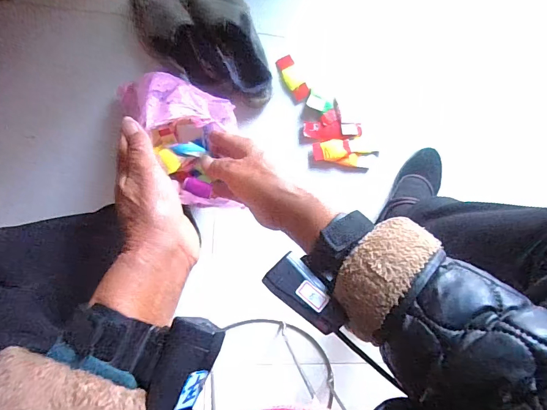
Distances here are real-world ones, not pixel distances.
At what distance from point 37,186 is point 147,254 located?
1.449 feet

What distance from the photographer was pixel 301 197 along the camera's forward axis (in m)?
0.301

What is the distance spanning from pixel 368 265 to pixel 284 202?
0.298 feet

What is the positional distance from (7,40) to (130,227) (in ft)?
1.588

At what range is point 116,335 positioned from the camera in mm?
224

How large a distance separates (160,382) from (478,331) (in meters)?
0.200

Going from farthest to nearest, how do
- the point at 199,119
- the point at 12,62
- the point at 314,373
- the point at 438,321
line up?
1. the point at 314,373
2. the point at 12,62
3. the point at 199,119
4. the point at 438,321

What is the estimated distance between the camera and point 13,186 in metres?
0.563

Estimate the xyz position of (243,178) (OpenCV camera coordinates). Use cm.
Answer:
(-2.7, -2.3, 32.1)

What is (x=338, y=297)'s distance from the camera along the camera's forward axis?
0.272 meters

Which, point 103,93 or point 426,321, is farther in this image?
point 103,93

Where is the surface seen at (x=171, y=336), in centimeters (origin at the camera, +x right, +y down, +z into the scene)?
(-6.6, 8.5, 23.6)

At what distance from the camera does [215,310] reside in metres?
0.638

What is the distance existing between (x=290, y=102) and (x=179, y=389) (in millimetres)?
530

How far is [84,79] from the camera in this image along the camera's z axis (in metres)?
0.583

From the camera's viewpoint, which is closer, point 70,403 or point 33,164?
point 70,403

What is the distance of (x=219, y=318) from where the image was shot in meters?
0.639

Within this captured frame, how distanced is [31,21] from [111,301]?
52.9cm

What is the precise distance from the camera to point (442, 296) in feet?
0.765

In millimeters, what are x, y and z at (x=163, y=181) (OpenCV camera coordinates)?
(-83, -18, 272)

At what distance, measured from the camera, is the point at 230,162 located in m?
0.333

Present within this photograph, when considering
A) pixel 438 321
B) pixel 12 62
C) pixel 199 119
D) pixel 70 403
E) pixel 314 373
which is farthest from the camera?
pixel 314 373

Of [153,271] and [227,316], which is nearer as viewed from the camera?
[153,271]
